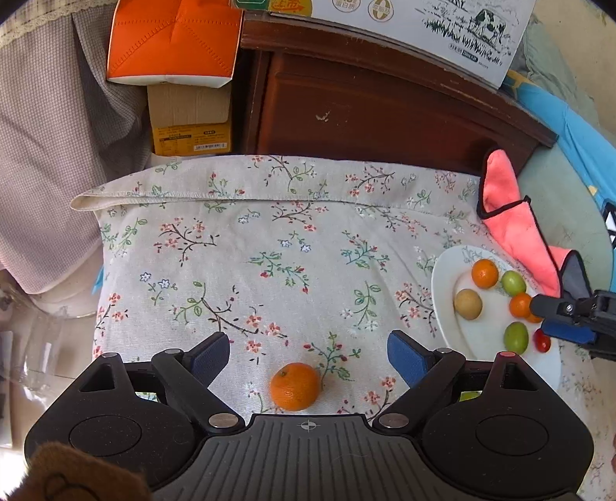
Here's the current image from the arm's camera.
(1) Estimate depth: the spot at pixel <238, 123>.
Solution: 415 mm
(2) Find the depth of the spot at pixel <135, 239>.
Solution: 227 mm
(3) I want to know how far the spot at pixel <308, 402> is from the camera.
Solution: 160 mm
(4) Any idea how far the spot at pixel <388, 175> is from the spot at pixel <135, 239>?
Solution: 275 mm
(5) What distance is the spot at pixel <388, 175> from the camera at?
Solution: 321 mm
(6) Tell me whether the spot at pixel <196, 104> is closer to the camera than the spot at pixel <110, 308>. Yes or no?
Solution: no
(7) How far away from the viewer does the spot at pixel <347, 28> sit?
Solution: 248 mm
